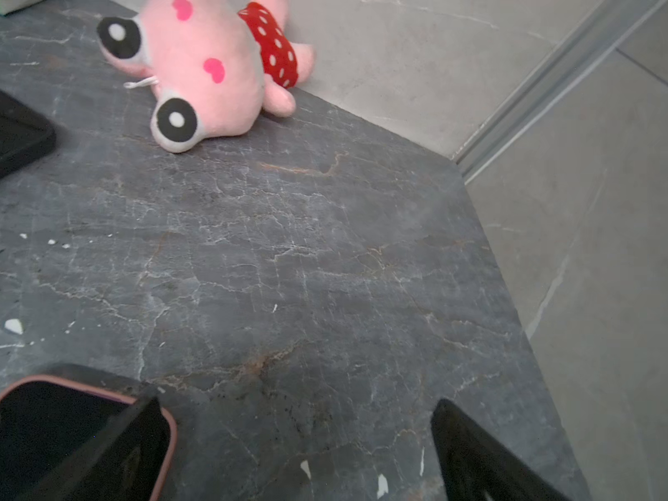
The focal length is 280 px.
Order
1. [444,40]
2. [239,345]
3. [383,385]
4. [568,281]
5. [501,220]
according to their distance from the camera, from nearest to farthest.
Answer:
[239,345]
[383,385]
[568,281]
[444,40]
[501,220]

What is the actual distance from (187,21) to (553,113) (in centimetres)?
44.9

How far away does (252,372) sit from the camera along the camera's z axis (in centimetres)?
16.0

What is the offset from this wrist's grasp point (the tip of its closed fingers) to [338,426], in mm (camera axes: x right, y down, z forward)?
(16, 48, 77)

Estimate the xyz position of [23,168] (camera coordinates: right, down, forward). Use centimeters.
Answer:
(-19.6, -4.9, 15.1)

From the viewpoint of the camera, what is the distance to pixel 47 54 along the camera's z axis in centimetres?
20.4

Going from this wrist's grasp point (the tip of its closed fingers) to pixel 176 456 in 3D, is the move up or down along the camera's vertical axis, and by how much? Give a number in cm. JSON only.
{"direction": "down", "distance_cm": 4.1}

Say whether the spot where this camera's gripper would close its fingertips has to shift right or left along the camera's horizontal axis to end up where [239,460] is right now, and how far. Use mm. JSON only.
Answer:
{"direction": "left", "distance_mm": 34}

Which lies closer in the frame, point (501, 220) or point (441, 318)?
point (441, 318)

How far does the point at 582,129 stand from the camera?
14.95 inches

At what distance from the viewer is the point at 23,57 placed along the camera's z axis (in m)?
0.19

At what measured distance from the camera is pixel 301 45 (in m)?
0.30

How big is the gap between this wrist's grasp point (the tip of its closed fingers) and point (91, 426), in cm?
9.4

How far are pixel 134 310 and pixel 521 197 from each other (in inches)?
18.40

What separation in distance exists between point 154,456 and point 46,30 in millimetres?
342

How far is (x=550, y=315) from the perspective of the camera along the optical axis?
354mm

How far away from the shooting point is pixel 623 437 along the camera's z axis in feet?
0.92

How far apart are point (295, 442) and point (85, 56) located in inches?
13.29

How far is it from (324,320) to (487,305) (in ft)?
0.61

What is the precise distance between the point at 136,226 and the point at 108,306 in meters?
0.05

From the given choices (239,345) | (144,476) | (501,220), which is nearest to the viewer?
(144,476)

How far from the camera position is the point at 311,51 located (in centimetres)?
30.7

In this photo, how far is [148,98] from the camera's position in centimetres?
23.0

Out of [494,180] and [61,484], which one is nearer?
[61,484]

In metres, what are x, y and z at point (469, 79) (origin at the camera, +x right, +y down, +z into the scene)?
(0.179, -0.218, 0.412)

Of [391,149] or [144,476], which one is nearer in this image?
[144,476]

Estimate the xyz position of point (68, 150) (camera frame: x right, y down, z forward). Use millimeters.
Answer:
(-185, -66, 171)
